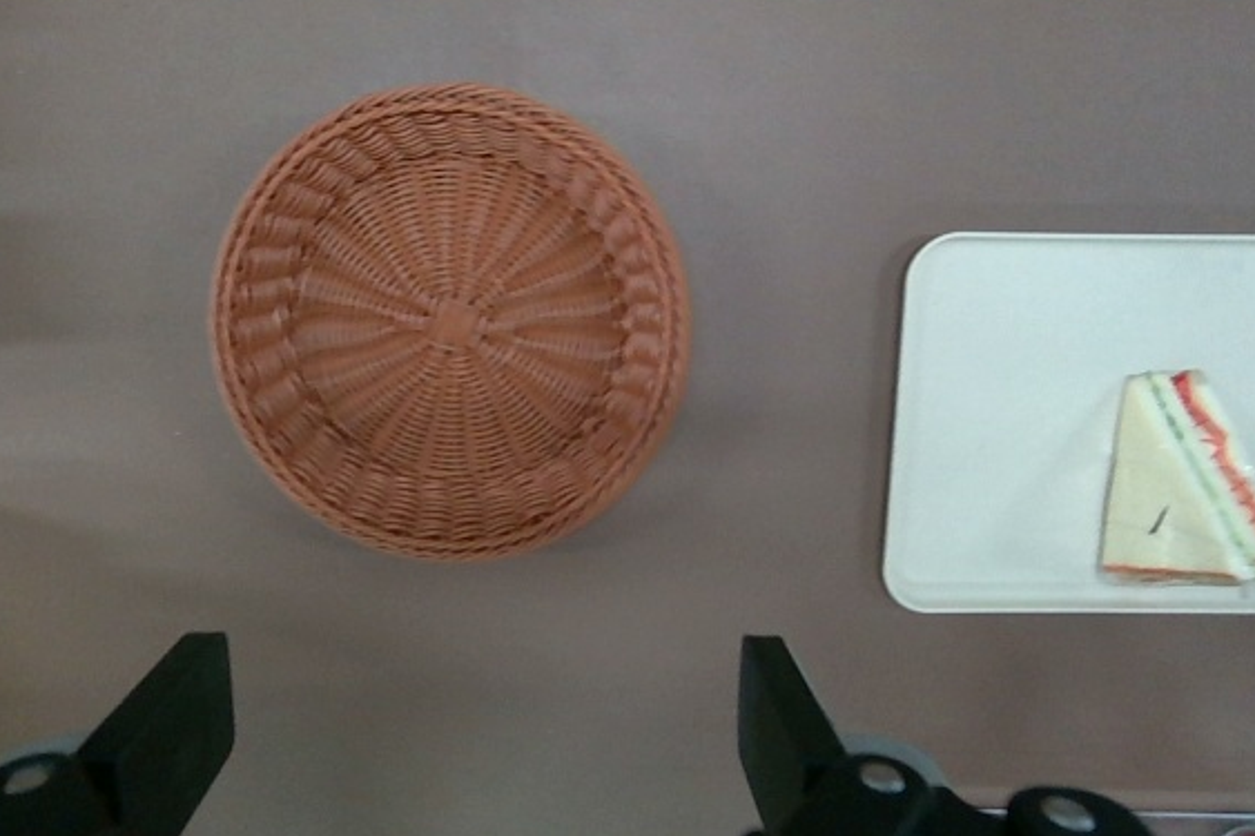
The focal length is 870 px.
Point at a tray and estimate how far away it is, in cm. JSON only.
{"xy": [1028, 326], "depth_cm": 58.1}
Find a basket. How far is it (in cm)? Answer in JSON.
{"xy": [453, 304], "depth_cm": 56.8}
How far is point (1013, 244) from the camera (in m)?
0.572
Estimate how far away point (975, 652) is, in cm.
62.4
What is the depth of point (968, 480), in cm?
60.0
